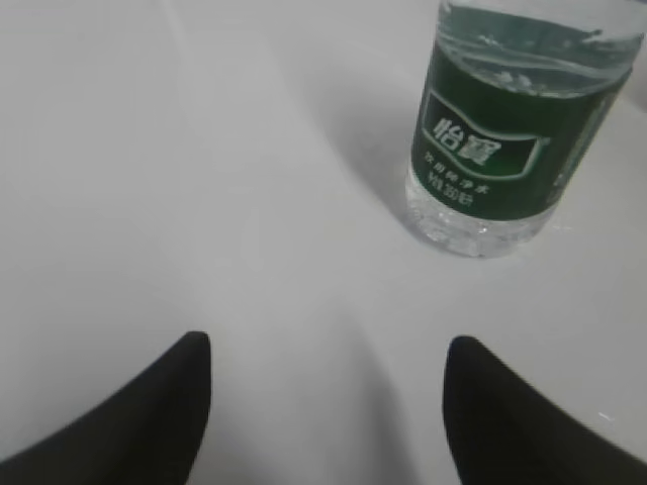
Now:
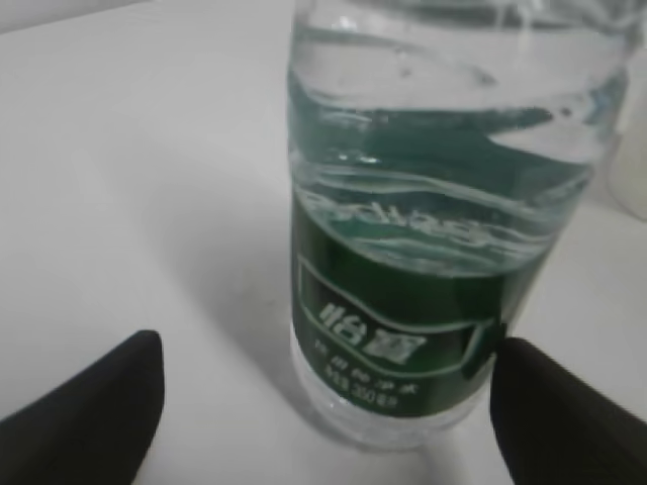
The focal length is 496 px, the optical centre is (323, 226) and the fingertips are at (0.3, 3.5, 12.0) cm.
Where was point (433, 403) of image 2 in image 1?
[498, 206]
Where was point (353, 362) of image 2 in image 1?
[449, 165]
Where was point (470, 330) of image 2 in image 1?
[532, 143]
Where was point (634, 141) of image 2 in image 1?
out of view
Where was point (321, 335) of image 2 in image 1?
[432, 147]
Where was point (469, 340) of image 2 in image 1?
[530, 152]
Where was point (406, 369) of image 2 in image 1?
[483, 171]
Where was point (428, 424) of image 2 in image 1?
[495, 231]
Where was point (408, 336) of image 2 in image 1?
[490, 141]
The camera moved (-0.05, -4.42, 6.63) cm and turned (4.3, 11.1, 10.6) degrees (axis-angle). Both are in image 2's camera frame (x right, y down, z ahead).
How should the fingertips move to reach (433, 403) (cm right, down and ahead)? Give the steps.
Match in image 1: (498, 206)
Lens distortion: small
With the camera's turn undone = (498, 206) rotated by (-4.3, -11.1, -10.6) degrees = (393, 222)
Shift in y = 222 − 403 = -181 px
Pixels from centre = 222 − 226 = -4 px
Depth = (focal length × move down − pixels from centre × move ahead) ÷ shift = (496 × (-4.42) − (-4) × 6.63) ÷ (-181) = (-2192.32 − (-26.52)) ÷ (-181) = -2165.8 ÷ (-181) = 12.0 cm
Right of the camera = (x − centre x) × depth ÷ focal length = (433 − 323) × 12.0 ÷ 496 = 2.7 cm
Down from the camera = (y − centre y) × depth ÷ focal length = (403 − 226) × 12.0 ÷ 496 = 4.3 cm
From the fingertips = (right, down, depth) − fingertips = (2.7, 4.3, 12.0) − (0.3, 3.5, 12.0) = (2.4, 0.8, 0.0) cm
If I closed now, would that point be between the fingertips? maybe
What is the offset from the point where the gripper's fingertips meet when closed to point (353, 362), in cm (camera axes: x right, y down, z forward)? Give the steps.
Match in image 1: (449, 165)
Lens distortion: small
With the camera's turn undone = (449, 165) rotated by (-4.3, -11.1, -10.6) degrees = (341, 191)
Shift in y = 191 − 362 = -171 px
Pixels from centre = 191 − 226 = -35 px
Depth = (focal length × move down − pixels from centre × move ahead) ÷ shift = (496 × (-4.42) − (-35) × 6.63) ÷ (-171) = (-2192.32 − (-232.05)) ÷ (-171) = -1960.27 ÷ (-171) = 11.5 cm
Right of the camera = (x − centre x) × depth ÷ focal length = (353 − 323) × 11.5 ÷ 496 = 0.7 cm
Down from the camera = (y − centre y) × depth ÷ focal length = (362 − 226) × 11.5 ÷ 496 = 3.2 cm
From the fingertips = (right, down, depth) − fingertips = (0.7, 3.2, 11.5) − (0.3, 3.5, 12.0) = (0.4, -0.3, -0.5) cm
If I closed now, would that point be between the fingertips? yes
